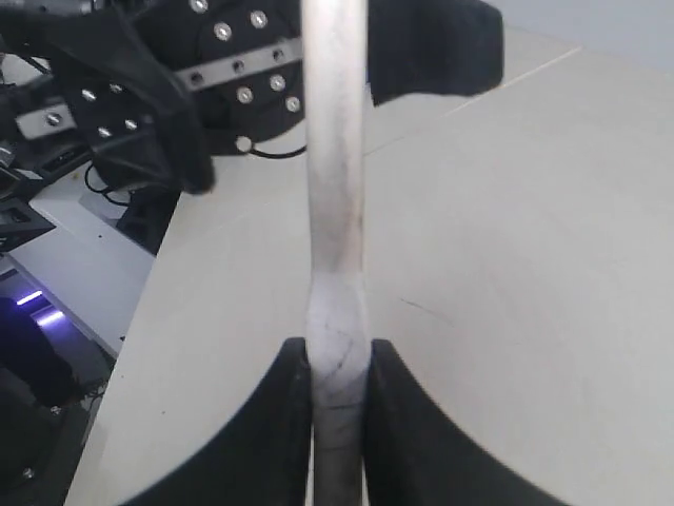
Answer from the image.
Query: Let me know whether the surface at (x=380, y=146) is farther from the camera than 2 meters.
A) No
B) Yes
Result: A)
